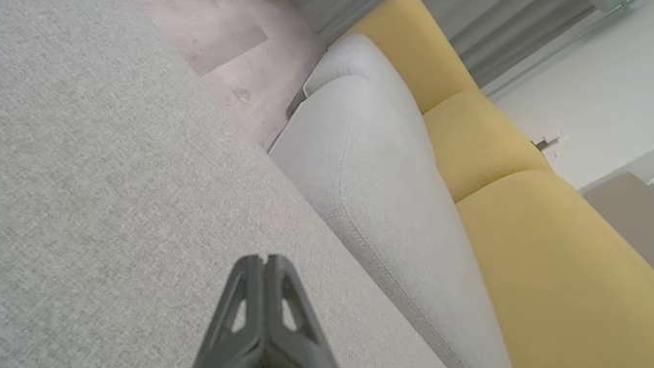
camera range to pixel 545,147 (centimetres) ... 238.9
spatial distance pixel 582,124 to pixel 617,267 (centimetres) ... 144.1
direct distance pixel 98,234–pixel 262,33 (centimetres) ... 221.5
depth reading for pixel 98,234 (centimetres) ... 17.6
